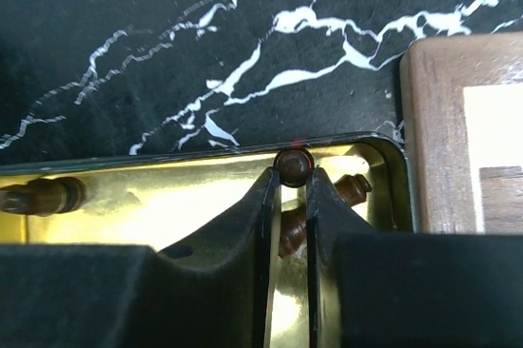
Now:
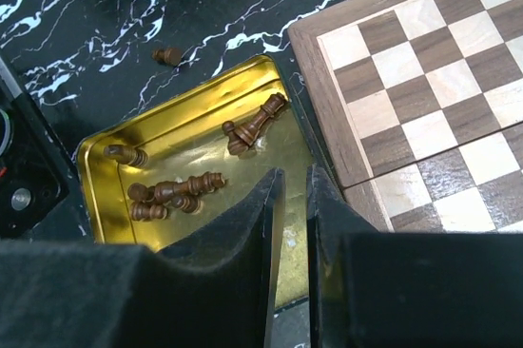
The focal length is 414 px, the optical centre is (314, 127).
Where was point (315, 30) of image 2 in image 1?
[464, 74]
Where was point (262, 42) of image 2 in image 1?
[343, 40]
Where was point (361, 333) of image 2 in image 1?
on the gripper
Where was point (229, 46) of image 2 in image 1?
[280, 24]
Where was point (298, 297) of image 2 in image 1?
out of view
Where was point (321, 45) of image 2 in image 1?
[468, 105]
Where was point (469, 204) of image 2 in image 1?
out of view
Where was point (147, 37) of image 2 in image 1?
out of view
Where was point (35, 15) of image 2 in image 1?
out of view
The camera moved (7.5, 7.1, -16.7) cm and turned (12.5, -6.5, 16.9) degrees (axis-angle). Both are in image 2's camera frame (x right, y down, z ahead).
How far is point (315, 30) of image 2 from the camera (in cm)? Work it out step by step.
Match in image 1: (464, 74)
Lens distortion: small
With the camera's turn undone = (464, 74) rotated by (-12.5, 6.5, -16.9) degrees = (507, 113)
Parallax in x = 507 - 315 = 192 px
Pixels from centre = 507 - 314 = 193 px
Depth = (focal length · move right - pixels from centre · move ahead) / parallax = (414 · 7.5 - 193 · (-16.7)) / 192 = (3105 - (-3223.1)) / 192 = 6328.1 / 192 = 33.0 cm
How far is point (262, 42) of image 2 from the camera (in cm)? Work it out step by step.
Match in image 1: (343, 40)
Lens distortion: small
With the camera's turn undone = (343, 40) rotated by (-12.5, 6.5, -16.9) degrees = (376, 118)
Parallax in x = 376 - 262 = 114 px
Pixels from centre = 376 - 314 = 62 px
Depth = (focal length · move right - pixels from centre · move ahead) / parallax = (414 · 7.5 - 62 · (-16.7)) / 114 = (3105 - (-1035.4)) / 114 = 4140.4 / 114 = 36.3 cm
